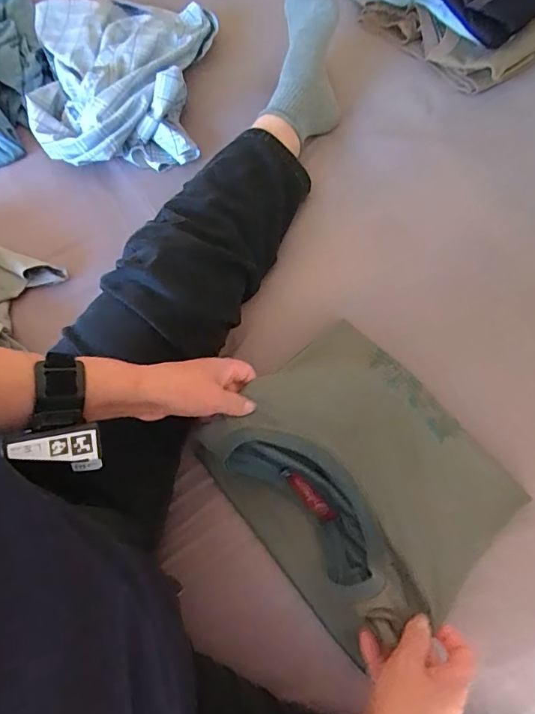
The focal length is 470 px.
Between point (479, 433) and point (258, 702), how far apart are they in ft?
1.22

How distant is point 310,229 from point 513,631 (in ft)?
1.72

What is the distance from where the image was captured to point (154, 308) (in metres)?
0.50

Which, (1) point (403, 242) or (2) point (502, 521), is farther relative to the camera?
(1) point (403, 242)

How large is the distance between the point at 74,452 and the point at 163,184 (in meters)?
0.48

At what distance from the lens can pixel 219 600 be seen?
49.5 cm

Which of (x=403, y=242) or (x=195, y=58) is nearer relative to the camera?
(x=403, y=242)

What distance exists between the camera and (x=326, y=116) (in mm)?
735

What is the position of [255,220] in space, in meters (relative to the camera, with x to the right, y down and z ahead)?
(-0.014, -0.171, 0.591)

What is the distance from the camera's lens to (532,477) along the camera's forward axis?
534mm

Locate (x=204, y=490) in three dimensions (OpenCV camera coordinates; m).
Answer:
(-0.071, 0.152, 0.540)

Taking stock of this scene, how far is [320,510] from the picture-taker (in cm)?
48.1

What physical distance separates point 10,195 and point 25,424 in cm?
49.8

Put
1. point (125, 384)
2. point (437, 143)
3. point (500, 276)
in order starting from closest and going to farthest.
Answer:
1. point (125, 384)
2. point (500, 276)
3. point (437, 143)

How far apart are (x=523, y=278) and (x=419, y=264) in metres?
0.14

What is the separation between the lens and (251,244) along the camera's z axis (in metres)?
0.58

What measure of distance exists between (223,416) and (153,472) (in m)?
0.10

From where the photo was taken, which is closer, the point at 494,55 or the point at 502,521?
the point at 502,521

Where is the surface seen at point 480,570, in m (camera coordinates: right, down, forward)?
(0.220, 0.220, 0.486)

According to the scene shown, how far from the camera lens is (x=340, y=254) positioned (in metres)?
0.65

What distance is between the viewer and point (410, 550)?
1.456 feet

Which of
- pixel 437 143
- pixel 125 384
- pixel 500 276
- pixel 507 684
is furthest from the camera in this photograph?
pixel 437 143

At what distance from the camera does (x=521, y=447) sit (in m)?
0.55
